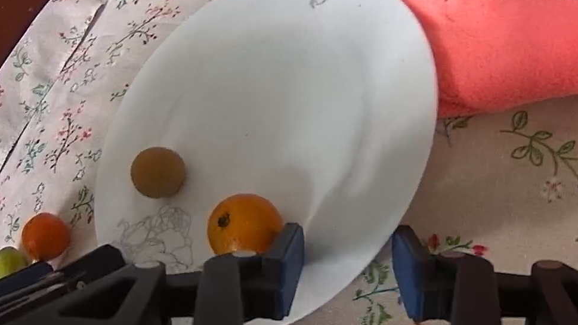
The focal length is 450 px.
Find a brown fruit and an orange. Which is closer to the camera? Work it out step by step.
Brown fruit: pixel (157, 172), depth ≈ 21.1 cm
Orange: pixel (243, 223), depth ≈ 14.9 cm
Compare the depths: 14.9 < 21.1
Answer: orange
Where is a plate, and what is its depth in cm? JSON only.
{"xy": [296, 91], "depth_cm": 21.9}
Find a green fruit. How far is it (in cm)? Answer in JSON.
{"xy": [8, 260], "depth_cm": 22.3}
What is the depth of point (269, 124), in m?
0.218
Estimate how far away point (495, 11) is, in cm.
17.6
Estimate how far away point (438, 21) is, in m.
0.197
